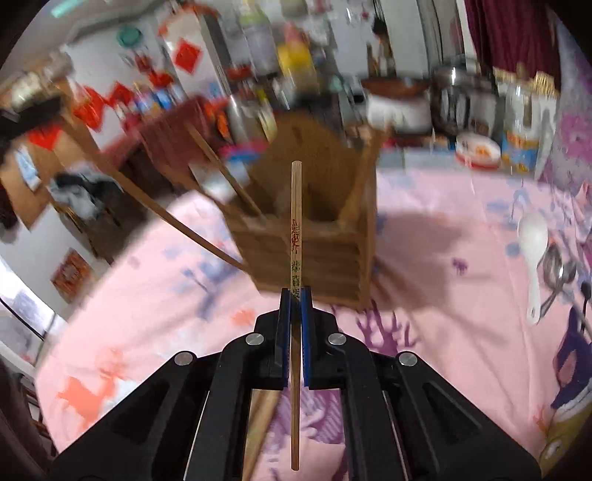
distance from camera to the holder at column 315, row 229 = 18.9 centimeters.
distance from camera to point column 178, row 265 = 36.8 centimeters.
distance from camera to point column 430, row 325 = 19.5 centimeters.
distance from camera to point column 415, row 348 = 18.3 centimeters.
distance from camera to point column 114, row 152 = 126.5 centimeters.
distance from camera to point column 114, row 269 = 41.1 centimeters.
